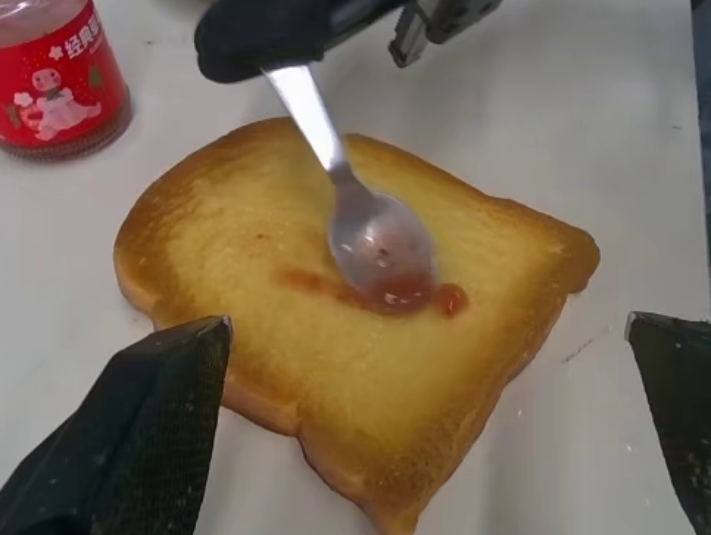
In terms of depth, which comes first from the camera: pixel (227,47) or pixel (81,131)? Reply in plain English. Pixel (227,47) is the nearer one.
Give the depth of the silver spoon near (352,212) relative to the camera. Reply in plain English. Depth: 16.9 centimeters.
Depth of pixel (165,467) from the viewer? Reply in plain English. Close to 7.2 centimeters.
